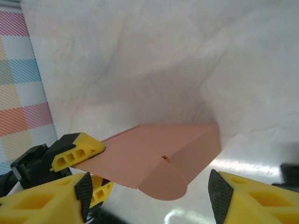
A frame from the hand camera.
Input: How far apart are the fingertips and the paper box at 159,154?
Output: About 87 mm
